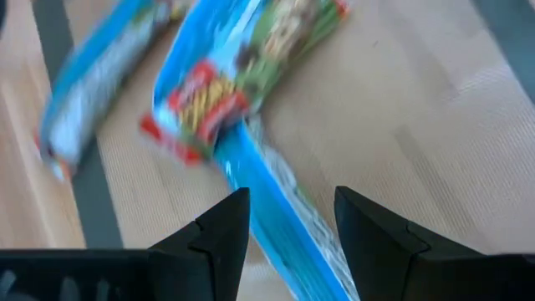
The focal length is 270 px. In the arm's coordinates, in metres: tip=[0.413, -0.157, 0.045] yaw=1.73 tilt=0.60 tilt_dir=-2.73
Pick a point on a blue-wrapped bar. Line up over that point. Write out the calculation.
Blue-wrapped bar: at (280, 218)
Where the gripper would land: (300, 204)
Offset right in the image ≈ -0.010 m
Offset up in the image ≈ -0.007 m
Image right, in the arm's axes = (cos(yaw), sin(yaw)) = (cos(1.73), sin(1.73)) = (-0.159, 0.987)
Image up, in the arm's axes = (-sin(yaw), cos(yaw)) = (-0.987, -0.159)
Move = offset right · image right + offset up · image up = -0.010 · (-0.159, 0.987) + (-0.007) · (-0.987, -0.159) = (0.008, -0.009) m
Target = tip + move = (0.413, -0.157) + (0.008, -0.009) = (0.421, -0.166) m
Length of the move = √(0.008² + (-0.009)²) = 0.012 m
Lined up before moving (within 0.02 m)? 0.012 < 0.02, so yes
